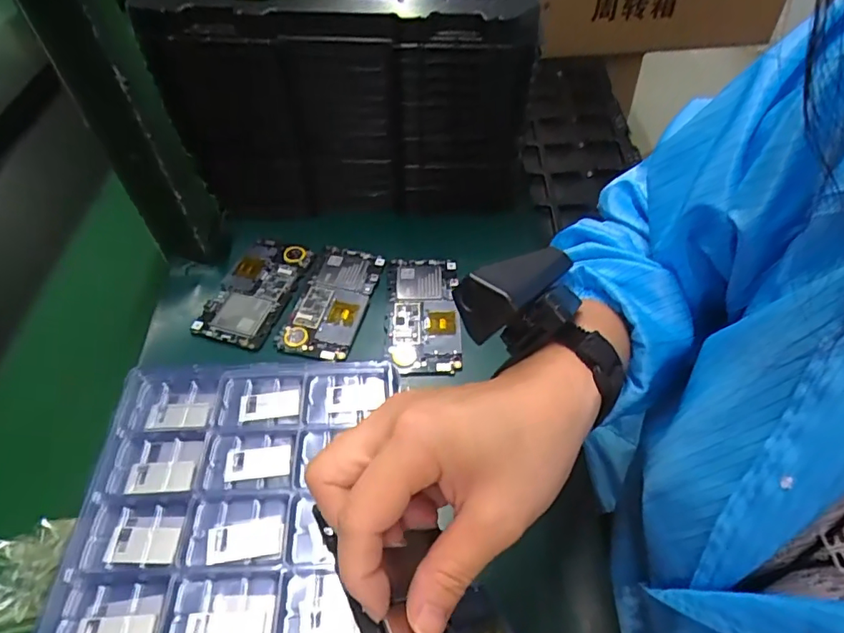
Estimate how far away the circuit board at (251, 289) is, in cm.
48.6
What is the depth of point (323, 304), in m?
0.475
